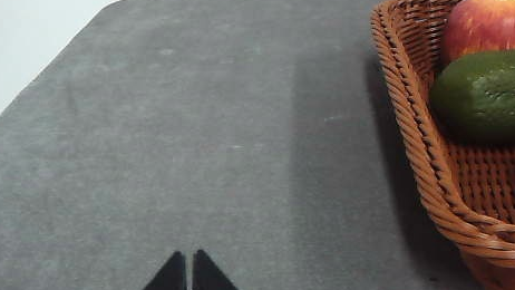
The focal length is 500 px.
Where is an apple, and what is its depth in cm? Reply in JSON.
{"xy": [495, 20], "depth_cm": 33.5}
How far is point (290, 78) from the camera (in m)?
0.460
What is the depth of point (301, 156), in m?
0.358
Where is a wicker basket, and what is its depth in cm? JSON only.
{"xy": [477, 189], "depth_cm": 29.3}
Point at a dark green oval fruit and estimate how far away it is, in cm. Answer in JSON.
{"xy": [485, 94], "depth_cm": 29.6}
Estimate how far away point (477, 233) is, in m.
0.197
